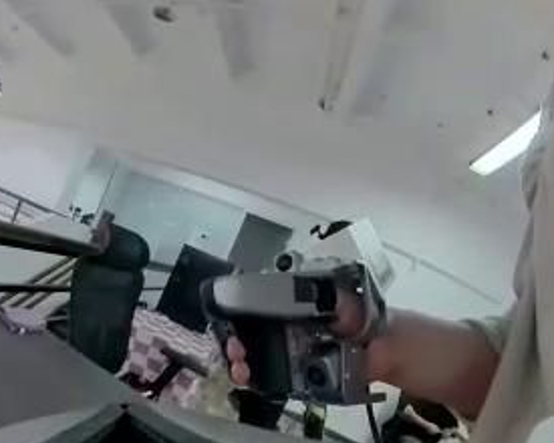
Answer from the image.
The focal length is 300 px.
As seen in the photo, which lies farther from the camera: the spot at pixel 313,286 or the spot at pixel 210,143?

The spot at pixel 210,143.

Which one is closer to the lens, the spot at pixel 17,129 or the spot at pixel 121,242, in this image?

The spot at pixel 121,242.

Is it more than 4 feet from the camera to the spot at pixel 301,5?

Yes.

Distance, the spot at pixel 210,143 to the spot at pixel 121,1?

6.6 feet.

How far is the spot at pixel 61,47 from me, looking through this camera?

11.6 feet.

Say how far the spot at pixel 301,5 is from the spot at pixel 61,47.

11.6 feet.

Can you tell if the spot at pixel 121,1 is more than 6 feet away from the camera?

Yes.

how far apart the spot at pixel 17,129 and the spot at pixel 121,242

15.1 feet.

